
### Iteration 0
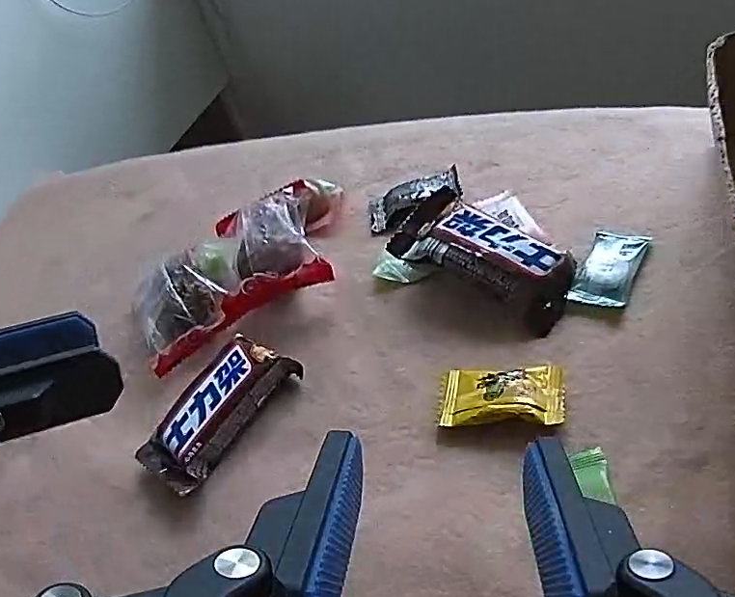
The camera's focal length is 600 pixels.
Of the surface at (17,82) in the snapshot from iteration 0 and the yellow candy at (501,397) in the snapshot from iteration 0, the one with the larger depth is the surface at (17,82) in the snapshot from iteration 0.

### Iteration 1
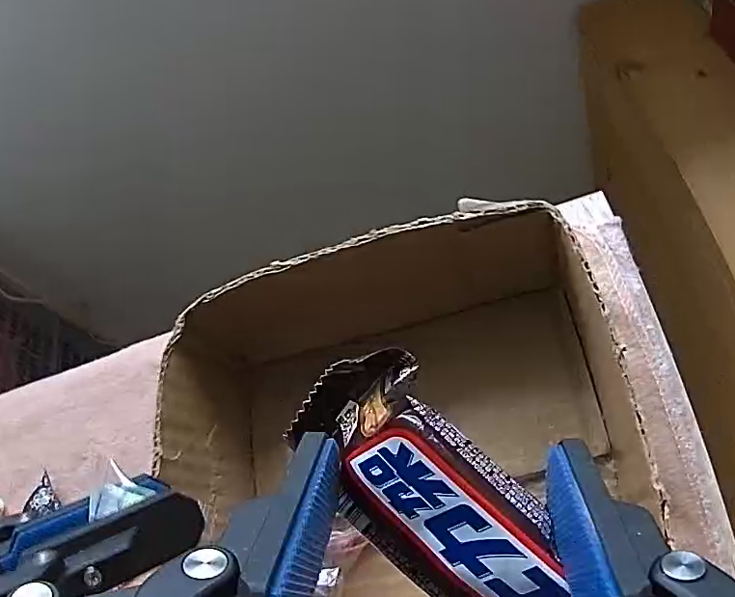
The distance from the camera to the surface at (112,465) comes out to 30.6 cm.
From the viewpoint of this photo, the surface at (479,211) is 20.6 cm away.

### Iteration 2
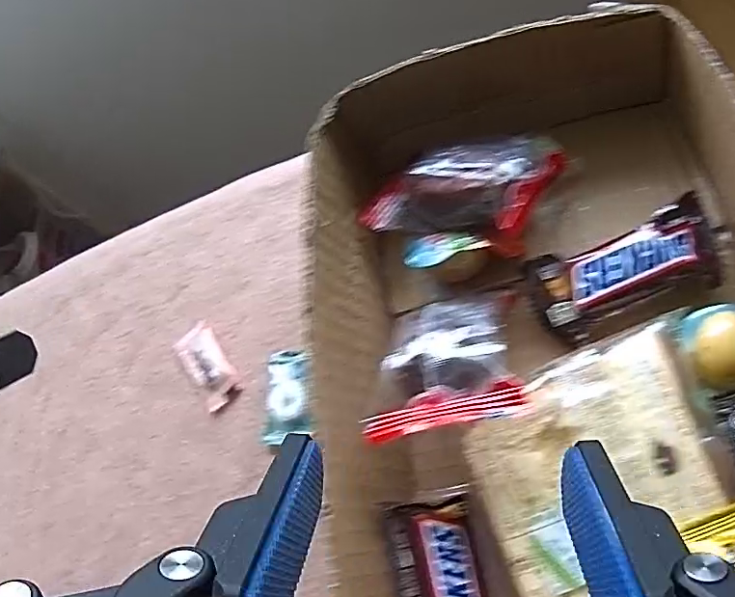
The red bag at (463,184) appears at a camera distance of 23.8 cm.
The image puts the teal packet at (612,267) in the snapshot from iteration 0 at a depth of 23.7 cm.
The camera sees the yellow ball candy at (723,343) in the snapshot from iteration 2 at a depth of 18.6 cm.

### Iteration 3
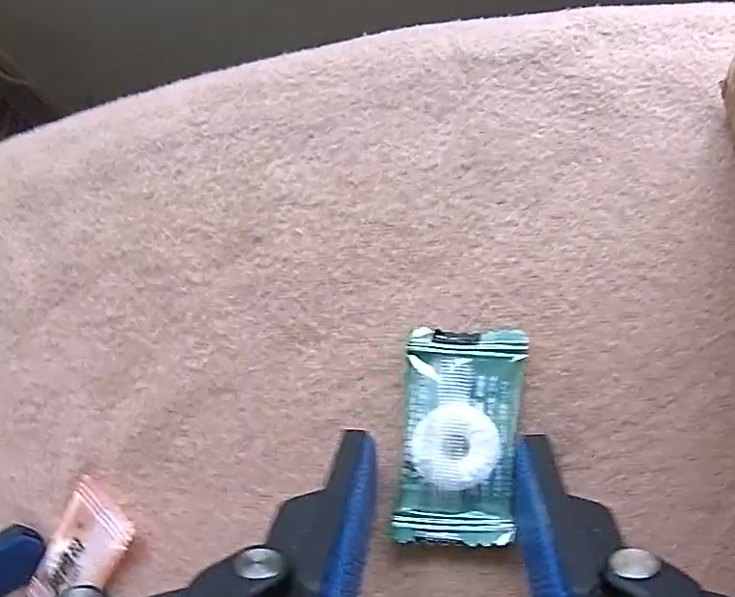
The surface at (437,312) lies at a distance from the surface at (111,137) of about 11.9 cm.
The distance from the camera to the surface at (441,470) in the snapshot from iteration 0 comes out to 20.7 cm.
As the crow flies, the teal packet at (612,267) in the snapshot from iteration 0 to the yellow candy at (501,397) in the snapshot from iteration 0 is 7.9 cm.
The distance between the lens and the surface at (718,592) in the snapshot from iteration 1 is 6.4 cm.
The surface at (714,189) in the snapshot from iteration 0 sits 25.4 cm from the camera.
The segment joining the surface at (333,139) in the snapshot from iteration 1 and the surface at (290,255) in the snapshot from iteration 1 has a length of 27.7 cm.
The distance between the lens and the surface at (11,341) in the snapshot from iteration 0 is 16.4 cm.
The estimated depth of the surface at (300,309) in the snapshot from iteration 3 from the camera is 14.2 cm.
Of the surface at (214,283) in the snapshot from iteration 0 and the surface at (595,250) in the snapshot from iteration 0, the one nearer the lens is the surface at (595,250) in the snapshot from iteration 0.
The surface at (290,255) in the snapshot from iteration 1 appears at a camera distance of 102.0 cm.
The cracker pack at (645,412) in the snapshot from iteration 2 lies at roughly 17.8 cm from the camera.
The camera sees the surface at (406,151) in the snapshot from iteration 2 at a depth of 28.9 cm.
